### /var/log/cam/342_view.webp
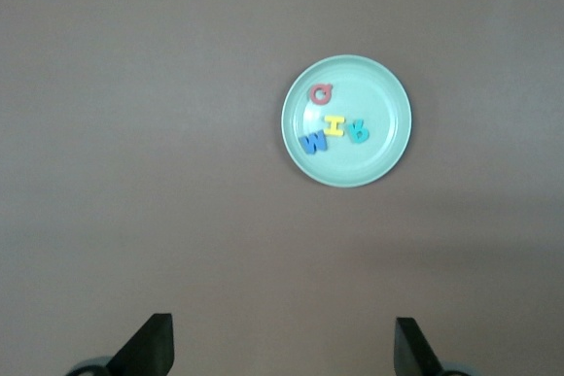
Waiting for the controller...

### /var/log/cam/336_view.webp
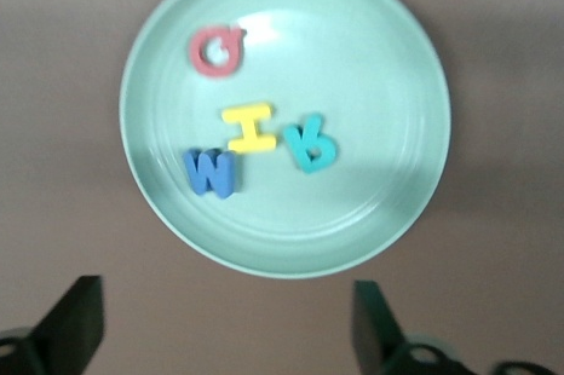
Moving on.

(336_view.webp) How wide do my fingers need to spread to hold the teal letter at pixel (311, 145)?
approx. 0.026 m
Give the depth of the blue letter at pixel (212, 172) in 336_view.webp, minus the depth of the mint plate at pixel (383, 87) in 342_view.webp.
-0.270 m
